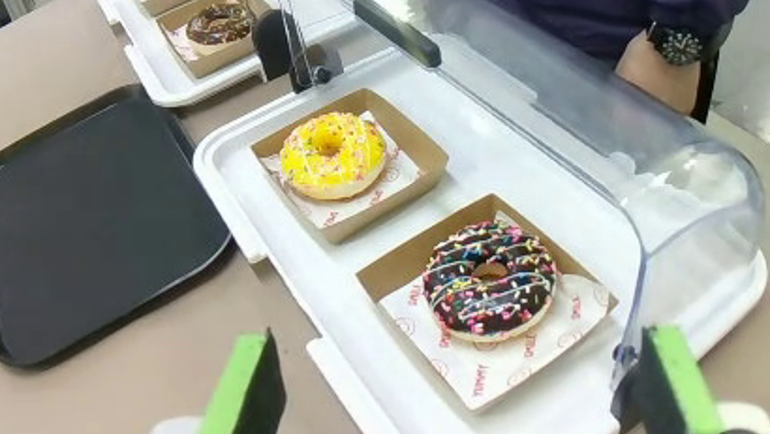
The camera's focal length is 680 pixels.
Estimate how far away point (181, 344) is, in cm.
49.5
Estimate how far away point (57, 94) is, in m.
0.810
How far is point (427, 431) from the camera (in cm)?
40.3
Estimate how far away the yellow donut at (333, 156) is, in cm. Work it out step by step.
True size ≈ 9.2 cm
Opposite edges: (280, 156), (384, 156)
Apparent size = 384 - 280 = 104 px
Distance from the camera = focal length × true size / apparent size = 680 × 9.2 / 104 = 60.2 cm
